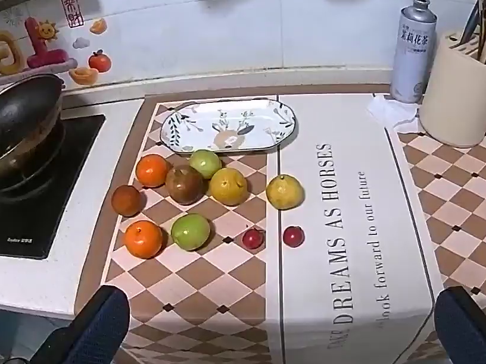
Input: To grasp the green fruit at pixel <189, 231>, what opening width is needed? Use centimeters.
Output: 6.0cm.
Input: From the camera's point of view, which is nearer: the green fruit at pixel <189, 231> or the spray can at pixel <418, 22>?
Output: The green fruit.
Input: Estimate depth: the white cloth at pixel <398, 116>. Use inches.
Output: 29.9in.
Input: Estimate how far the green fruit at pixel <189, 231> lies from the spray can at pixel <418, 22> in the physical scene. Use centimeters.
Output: 58.5cm.
